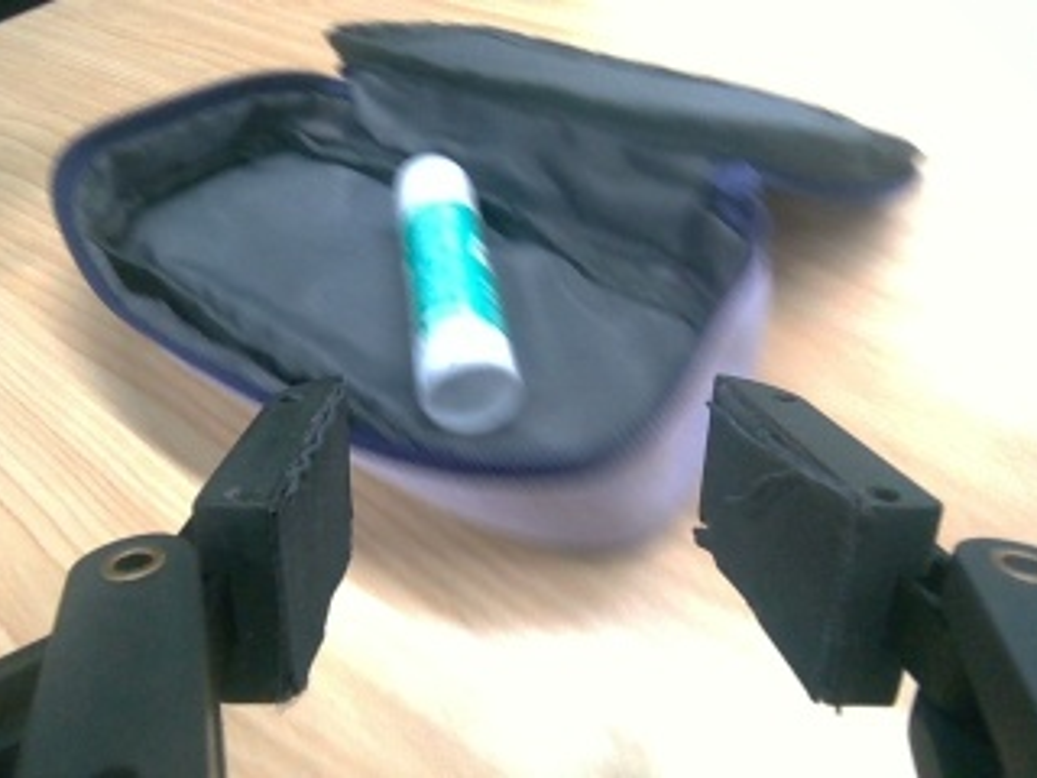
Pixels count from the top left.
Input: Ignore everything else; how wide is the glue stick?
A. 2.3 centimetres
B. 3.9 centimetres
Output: A
